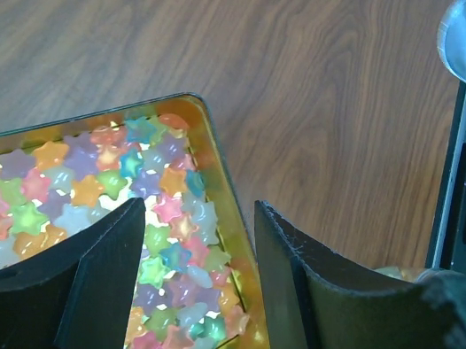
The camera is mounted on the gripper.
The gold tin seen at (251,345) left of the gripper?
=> No
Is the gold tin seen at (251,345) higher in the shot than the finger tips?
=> No
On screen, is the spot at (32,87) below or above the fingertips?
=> Above
